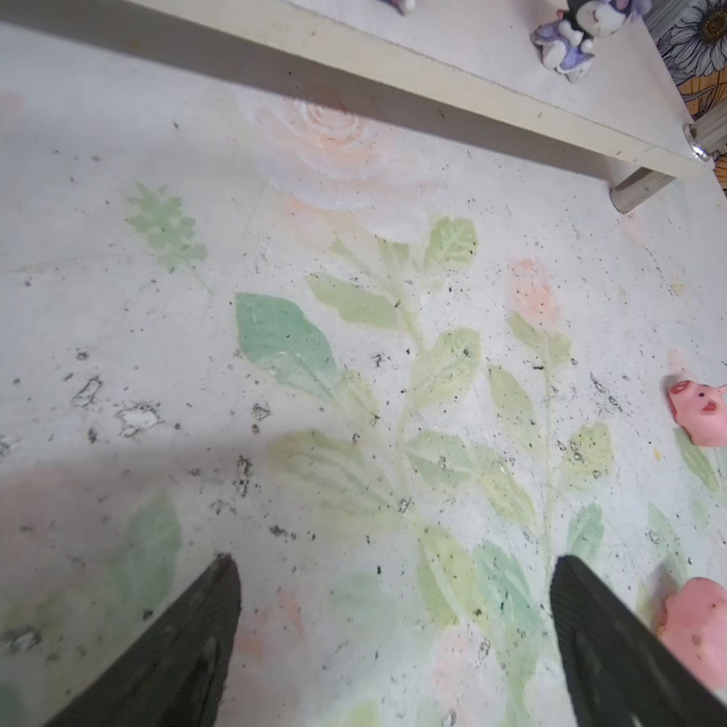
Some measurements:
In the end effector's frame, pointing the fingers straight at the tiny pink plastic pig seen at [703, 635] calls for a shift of 14.6 cm right and 11.3 cm down.
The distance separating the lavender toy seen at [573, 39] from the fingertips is 24.5 cm.
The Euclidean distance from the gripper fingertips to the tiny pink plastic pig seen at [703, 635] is 19.2 cm.
